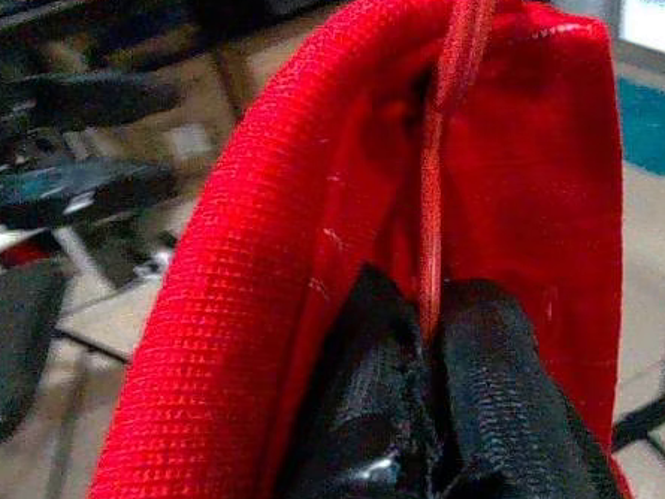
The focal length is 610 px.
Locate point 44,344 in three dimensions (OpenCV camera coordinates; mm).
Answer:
(-417, 137, 904)

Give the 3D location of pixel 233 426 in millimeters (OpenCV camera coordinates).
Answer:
(-10, 18, 62)

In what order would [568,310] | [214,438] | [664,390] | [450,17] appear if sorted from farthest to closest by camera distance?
1. [664,390]
2. [568,310]
3. [450,17]
4. [214,438]

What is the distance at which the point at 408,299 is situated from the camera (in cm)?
8.5

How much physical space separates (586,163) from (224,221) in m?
0.074

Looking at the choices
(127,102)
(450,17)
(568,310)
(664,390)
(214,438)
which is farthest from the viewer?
(664,390)

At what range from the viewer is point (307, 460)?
6.1 centimetres

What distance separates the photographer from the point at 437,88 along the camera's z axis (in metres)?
0.084

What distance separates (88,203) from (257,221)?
19.4 centimetres

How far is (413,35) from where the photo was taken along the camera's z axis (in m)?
0.083

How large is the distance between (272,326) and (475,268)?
5.8cm

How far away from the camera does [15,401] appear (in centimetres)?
81.9

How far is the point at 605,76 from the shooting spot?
0.344 feet

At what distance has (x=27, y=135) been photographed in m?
0.270

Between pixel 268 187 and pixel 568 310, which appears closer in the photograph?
pixel 268 187

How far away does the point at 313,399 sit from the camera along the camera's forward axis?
0.066m

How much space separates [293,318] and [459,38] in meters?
0.041

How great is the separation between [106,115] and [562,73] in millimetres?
252

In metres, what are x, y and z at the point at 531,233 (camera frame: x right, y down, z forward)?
(0.038, -0.003, 0.114)

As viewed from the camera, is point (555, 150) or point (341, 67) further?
point (555, 150)

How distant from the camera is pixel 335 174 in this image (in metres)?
0.077

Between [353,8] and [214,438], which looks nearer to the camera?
[214,438]

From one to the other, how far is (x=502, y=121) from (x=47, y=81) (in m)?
0.247
